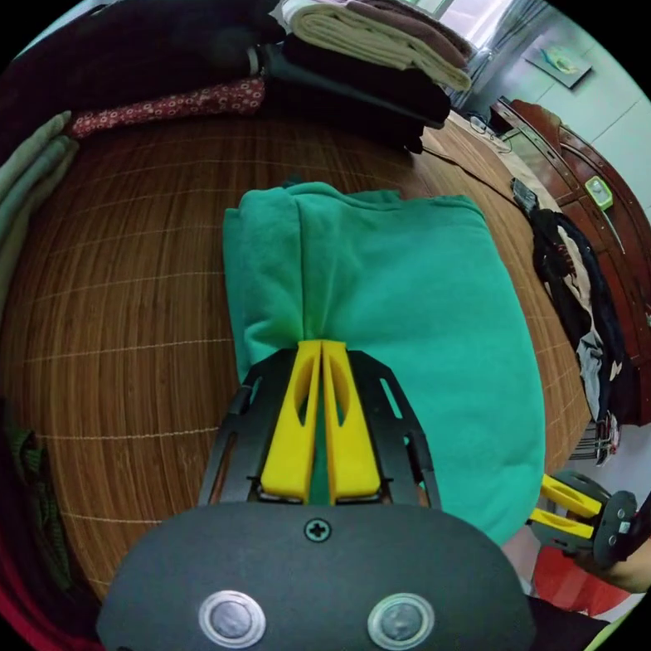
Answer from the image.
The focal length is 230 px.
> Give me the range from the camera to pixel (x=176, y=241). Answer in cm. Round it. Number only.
24
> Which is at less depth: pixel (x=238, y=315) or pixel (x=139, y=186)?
pixel (x=238, y=315)
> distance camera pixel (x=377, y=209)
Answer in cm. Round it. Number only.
30
